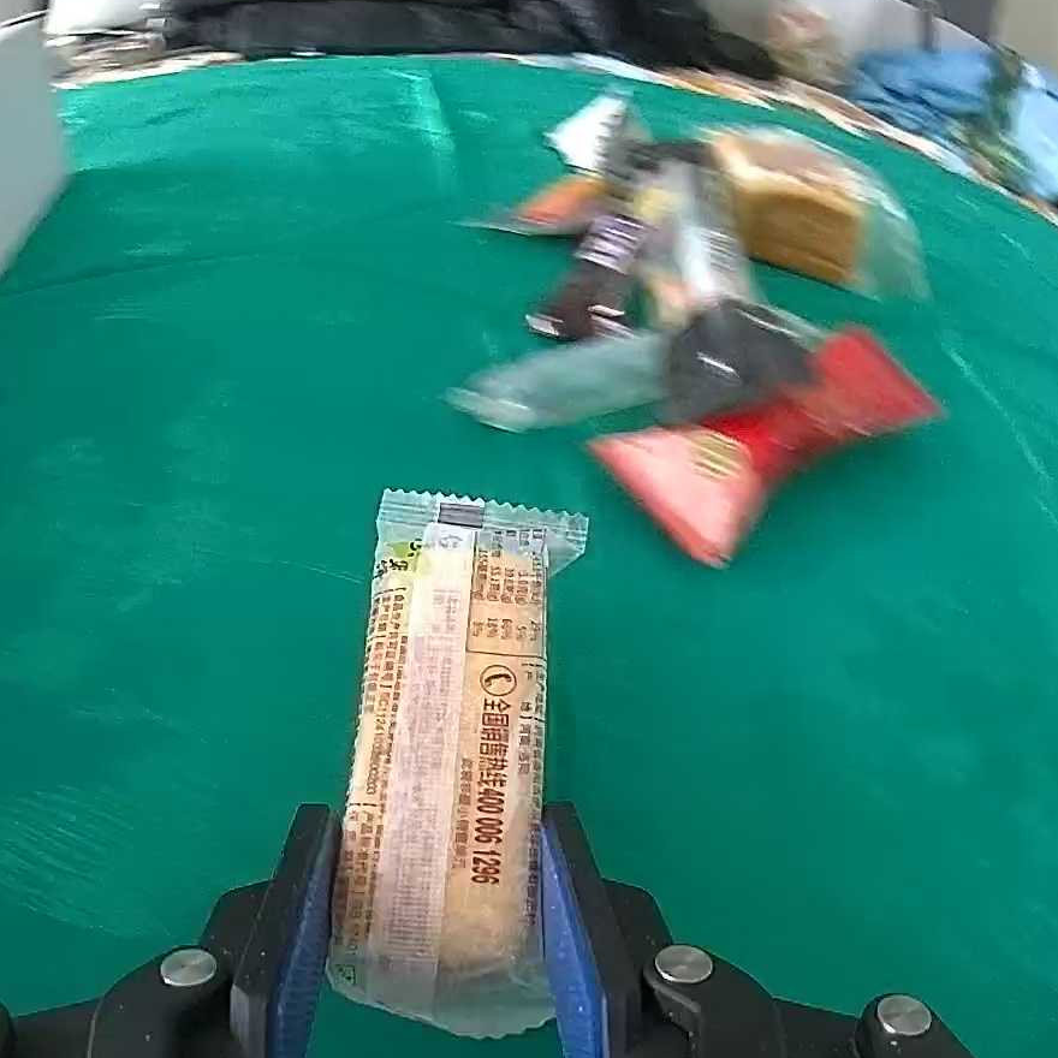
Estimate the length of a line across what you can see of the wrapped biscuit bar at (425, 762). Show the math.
Actual span ≈ 3.1 cm
Edge pixels: (352, 758), (543, 771)
Apparent span = √((543 − 352)² + (771 − 758)²) = 191 px
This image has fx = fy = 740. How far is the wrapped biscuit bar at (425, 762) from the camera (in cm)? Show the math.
Depth = focal length × actual span ÷ apparent span = 740 × 3.1 ÷ 191 = 12.0 cm
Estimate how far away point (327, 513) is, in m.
0.190
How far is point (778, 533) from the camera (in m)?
0.198
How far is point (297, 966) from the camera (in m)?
0.081
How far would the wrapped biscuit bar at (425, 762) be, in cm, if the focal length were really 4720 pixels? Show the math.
Depth = focal length × actual span ÷ apparent span = 4720 × 3.1 ÷ 191 = 76.6 cm
